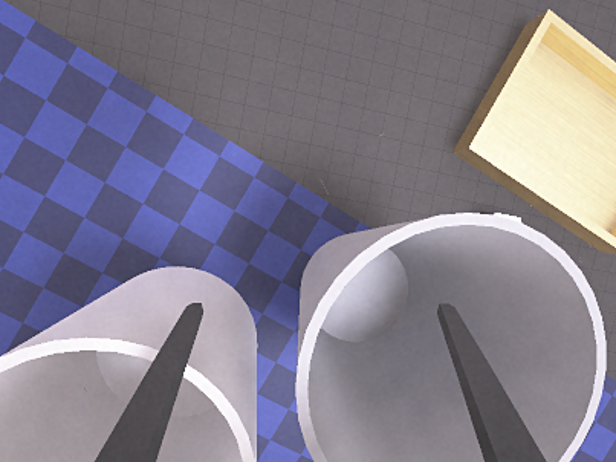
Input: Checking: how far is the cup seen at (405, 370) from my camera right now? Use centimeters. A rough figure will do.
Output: 17 centimeters
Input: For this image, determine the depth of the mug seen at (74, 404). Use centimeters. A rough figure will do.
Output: 16 centimeters
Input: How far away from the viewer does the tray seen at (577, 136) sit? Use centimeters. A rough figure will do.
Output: 22 centimeters
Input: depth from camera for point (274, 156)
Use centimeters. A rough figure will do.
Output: 20 centimeters
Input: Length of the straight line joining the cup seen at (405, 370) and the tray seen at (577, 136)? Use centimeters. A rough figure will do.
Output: 16 centimeters
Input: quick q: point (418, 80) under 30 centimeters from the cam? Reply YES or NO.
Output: YES
